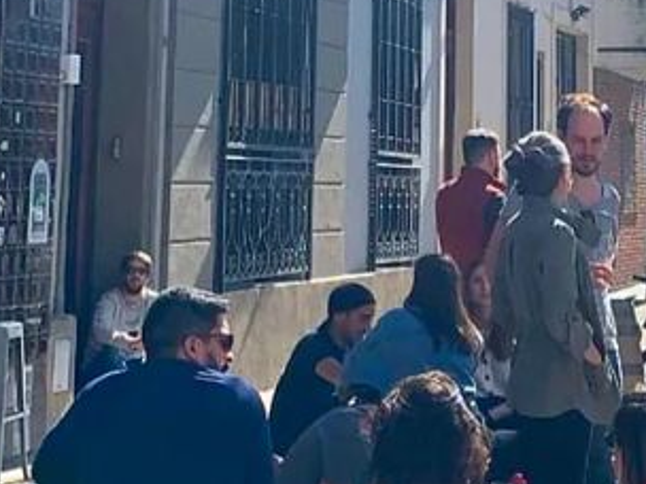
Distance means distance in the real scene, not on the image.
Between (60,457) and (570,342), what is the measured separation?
2.37 meters

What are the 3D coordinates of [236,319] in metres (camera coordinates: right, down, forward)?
(-0.62, 0.56, 11.17)

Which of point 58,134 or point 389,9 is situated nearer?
point 58,134

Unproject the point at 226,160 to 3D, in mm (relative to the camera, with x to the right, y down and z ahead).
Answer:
(-695, -591, 11103)

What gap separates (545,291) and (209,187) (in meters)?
5.33

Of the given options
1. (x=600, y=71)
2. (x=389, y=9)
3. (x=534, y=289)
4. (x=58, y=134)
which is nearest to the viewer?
(x=534, y=289)

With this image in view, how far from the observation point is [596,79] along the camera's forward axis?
78.6 feet

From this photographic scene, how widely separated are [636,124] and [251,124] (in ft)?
47.9

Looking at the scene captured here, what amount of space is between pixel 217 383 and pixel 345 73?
367 inches

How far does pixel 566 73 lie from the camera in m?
20.7

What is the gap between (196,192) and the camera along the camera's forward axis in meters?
10.7

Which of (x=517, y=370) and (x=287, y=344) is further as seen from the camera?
(x=287, y=344)

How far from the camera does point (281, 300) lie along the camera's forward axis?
39.0 feet

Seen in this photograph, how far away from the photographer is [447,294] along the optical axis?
616 cm

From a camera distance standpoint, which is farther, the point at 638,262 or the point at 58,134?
the point at 638,262

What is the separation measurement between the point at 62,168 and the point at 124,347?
4.76ft

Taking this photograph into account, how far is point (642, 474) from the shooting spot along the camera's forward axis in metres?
3.81

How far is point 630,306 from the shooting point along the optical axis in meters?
8.42

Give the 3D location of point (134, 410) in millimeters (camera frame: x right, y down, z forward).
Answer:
(-489, 440, 4039)

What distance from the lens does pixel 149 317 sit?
424 cm

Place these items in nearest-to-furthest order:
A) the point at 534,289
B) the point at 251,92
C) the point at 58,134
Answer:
the point at 534,289 → the point at 58,134 → the point at 251,92

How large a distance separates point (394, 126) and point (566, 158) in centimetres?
853

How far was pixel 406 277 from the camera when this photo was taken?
14580 mm
